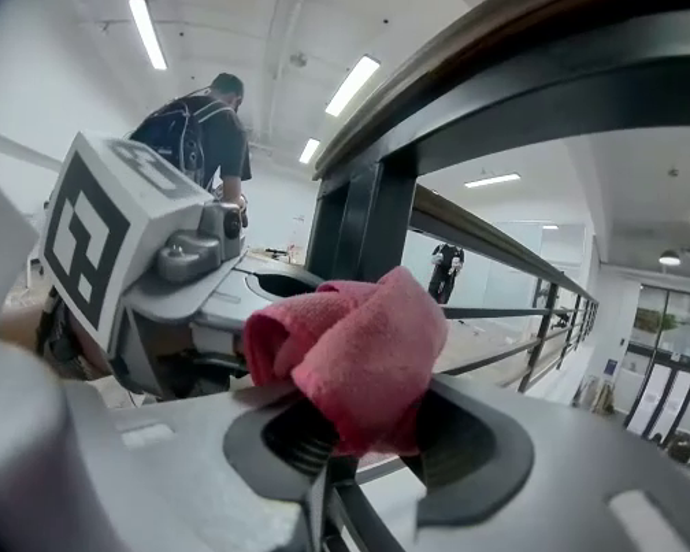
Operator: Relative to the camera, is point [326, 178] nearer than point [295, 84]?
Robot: yes
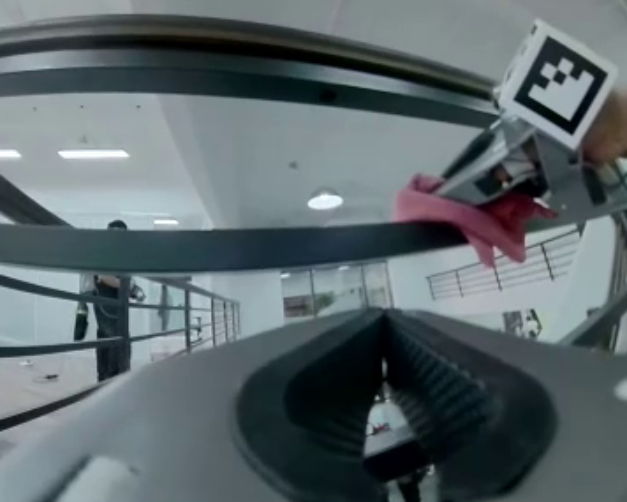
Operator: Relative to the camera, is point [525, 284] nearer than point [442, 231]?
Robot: no
